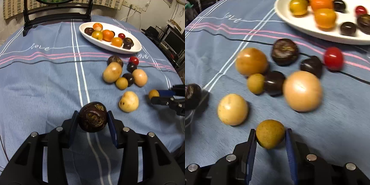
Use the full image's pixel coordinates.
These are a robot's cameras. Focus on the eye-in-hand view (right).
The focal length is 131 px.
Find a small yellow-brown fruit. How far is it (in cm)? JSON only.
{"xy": [270, 134], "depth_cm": 11.2}
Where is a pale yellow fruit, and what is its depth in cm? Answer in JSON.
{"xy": [232, 109], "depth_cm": 14.1}
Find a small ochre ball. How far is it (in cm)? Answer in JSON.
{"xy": [256, 83], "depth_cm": 16.3}
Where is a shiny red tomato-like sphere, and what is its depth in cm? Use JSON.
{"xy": [332, 58], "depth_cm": 14.6}
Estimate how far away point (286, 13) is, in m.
0.22
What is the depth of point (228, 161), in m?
0.07
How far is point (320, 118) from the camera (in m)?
0.14
